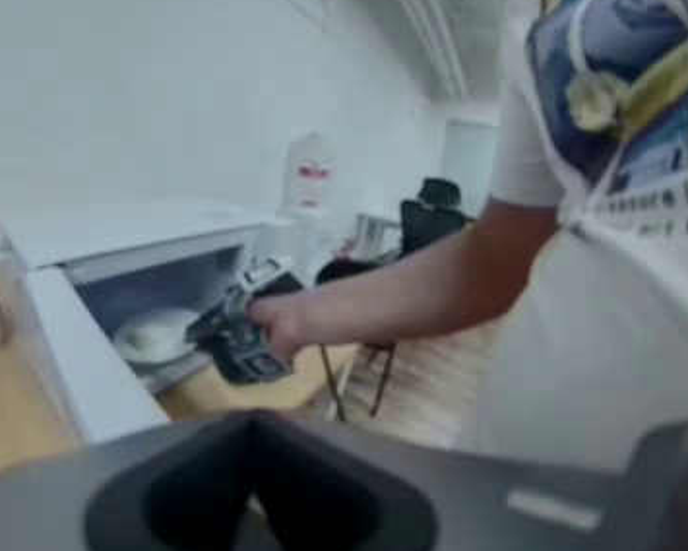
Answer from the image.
The surface at x=231, y=101 or the plate located at x=152, y=338, which one's closer? the plate located at x=152, y=338
From the camera's point of view, is the surface at x=382, y=427 more than 2.7 feet away? yes
What's the camera's distance to the surface at x=51, y=251? 0.6 feet
What's the camera's distance to the surface at x=471, y=361? 7.2 feet
Judging from the image, how far is the surface at x=382, y=427 from the surface at x=305, y=138? 5.4 feet
